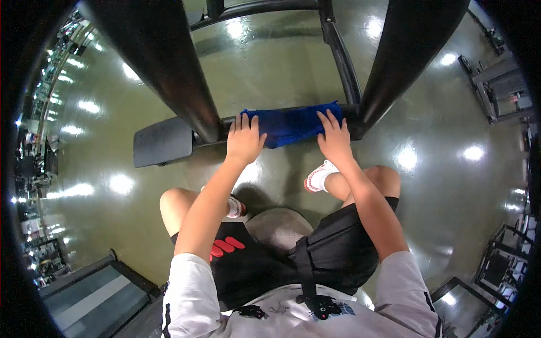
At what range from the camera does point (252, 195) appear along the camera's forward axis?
796 mm

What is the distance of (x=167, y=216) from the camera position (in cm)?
35.3

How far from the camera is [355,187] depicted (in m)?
0.338

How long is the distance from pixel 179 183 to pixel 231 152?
61.3 centimetres

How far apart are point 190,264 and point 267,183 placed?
1.949ft

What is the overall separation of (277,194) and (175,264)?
2.006 ft

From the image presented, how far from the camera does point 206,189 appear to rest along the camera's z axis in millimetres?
296

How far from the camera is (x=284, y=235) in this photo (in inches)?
17.72

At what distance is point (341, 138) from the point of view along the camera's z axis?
0.391 m

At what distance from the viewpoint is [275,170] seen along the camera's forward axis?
78.9 centimetres

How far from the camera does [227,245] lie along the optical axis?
1.179ft

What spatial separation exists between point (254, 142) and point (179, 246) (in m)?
0.268

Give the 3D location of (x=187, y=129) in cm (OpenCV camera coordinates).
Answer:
(-25.8, -13.8, 43.6)

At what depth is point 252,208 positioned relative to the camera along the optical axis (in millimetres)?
800

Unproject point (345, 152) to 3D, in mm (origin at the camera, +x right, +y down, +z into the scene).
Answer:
(156, -59, 377)

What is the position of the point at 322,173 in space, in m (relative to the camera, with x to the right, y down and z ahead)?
(0.174, -0.019, 0.662)

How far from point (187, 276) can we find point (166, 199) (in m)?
0.242
